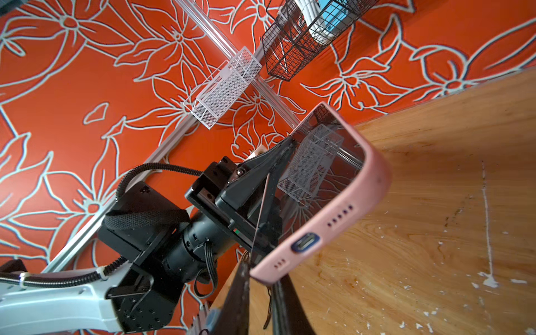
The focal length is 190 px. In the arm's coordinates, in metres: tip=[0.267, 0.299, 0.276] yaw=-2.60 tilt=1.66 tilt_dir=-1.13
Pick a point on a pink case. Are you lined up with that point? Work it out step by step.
Pink case: pixel (267, 270)
Where the gripper would land, going straight down: (263, 270)
Offset right in the picture ~ 0.008 m
Offset up in the picture ~ -0.010 m
Picture right, in the arm's axes = (cos(yaw), sin(yaw)) = (cos(-2.60), sin(-2.60)) = (-0.857, -0.516)
Picture up, in the arm's axes = (-sin(yaw), cos(yaw)) = (0.516, -0.857)
Move = offset right * picture right + offset up * picture up = 0.008 * (-0.857, -0.516) + (-0.010) * (0.516, -0.857) = (-0.012, 0.004) m
Goal = tip + move = (0.267, 0.299) + (-0.012, 0.004) = (0.255, 0.303) m
Distance to move = sqrt((-0.012)**2 + 0.004**2) = 0.013 m
Lined up (within 0.02 m)? 0.013 < 0.02, so yes
